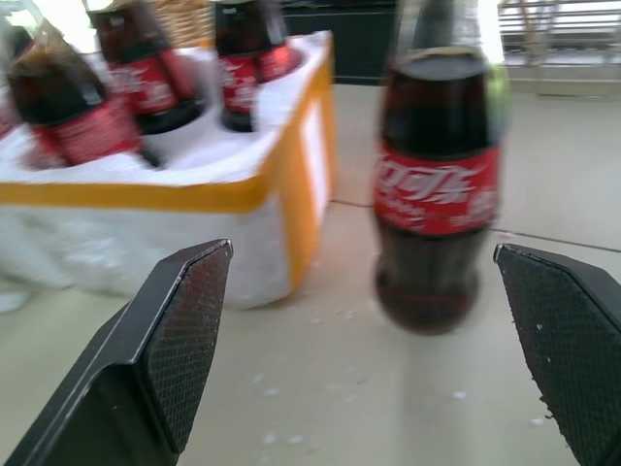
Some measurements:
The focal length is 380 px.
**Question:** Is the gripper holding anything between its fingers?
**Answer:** No, the fingers are open.

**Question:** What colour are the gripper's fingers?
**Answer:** Black

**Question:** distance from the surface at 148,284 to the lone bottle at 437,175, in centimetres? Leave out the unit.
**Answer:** 11.4

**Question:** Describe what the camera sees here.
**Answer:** A bottle of dark soda with a red label stands on a pale, glossy surface, between the two black gripper fingers. To the left, several similar bottles sit in a white box with yellow-orange edges. The picture is blurry in places, and small white specks are scattered on the surface.

